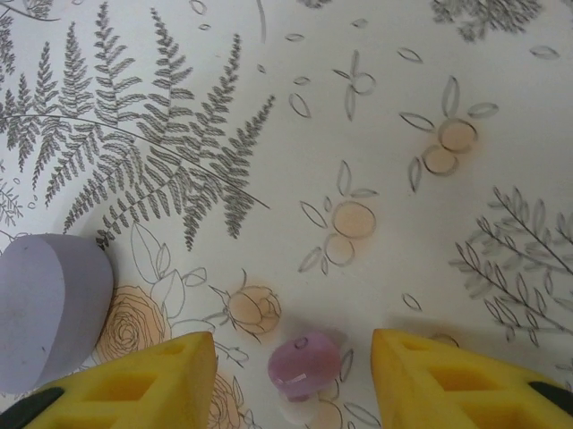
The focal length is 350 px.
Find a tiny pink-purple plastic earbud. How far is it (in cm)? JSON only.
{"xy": [304, 365], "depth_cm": 9.5}
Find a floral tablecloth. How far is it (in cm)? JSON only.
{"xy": [377, 135], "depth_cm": 10.4}
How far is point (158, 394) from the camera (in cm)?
6.2
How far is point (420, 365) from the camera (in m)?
0.070
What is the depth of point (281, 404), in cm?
11.1
